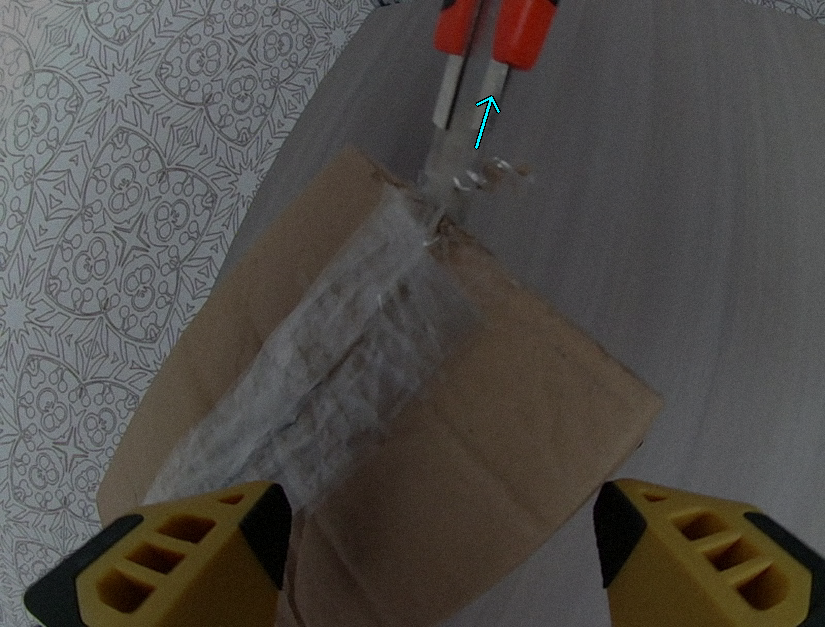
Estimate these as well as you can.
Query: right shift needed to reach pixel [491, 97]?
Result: Yes.
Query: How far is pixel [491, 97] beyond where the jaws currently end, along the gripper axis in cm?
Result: 5.1 cm.
